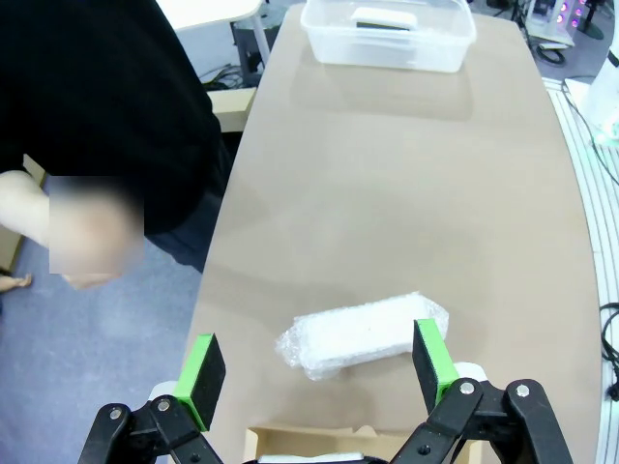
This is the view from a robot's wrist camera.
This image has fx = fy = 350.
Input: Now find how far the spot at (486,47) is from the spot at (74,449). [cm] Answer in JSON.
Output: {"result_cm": 222.0}
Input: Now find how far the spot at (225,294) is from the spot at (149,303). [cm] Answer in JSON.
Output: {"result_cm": 126.7}
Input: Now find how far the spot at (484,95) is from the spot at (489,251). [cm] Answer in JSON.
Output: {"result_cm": 32.7}
